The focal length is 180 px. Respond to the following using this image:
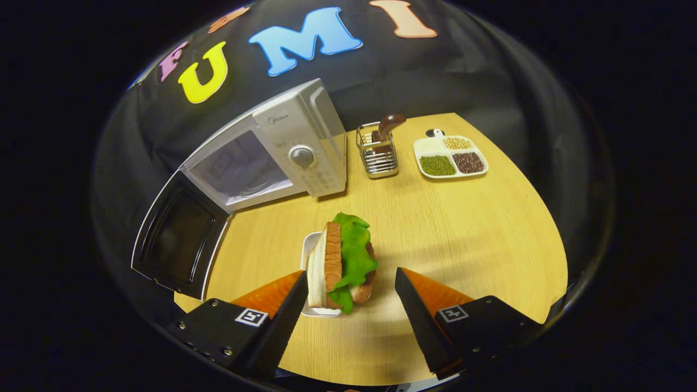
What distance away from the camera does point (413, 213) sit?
304 mm

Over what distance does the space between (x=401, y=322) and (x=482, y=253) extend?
0.175 metres

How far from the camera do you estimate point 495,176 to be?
280mm

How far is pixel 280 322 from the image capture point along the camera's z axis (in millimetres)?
69

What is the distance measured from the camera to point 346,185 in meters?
0.410

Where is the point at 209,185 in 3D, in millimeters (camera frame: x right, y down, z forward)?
(-425, -47, 398)

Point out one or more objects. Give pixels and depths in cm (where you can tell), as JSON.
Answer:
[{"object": "wire caddy", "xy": [375, 153]}, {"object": "small white tray", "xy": [310, 241], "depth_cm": 29.3}, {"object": "microwave", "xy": [283, 155], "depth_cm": 29.4}, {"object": "table", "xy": [463, 228], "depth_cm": 24.8}, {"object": "sandwich", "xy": [343, 264]}]

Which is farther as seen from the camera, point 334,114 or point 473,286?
point 334,114

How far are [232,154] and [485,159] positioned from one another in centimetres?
60.5

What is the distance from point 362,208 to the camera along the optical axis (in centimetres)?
35.0

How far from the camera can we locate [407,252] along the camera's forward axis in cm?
26.0

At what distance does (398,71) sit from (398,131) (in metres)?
0.268

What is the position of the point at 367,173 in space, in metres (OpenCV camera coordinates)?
(0.042, -0.066, 0.390)

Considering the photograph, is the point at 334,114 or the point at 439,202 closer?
the point at 439,202

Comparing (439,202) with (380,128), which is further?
(439,202)

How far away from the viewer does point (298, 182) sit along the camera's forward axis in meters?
0.385

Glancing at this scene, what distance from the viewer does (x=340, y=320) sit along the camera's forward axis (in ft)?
0.698

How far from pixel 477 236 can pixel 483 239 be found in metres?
0.014
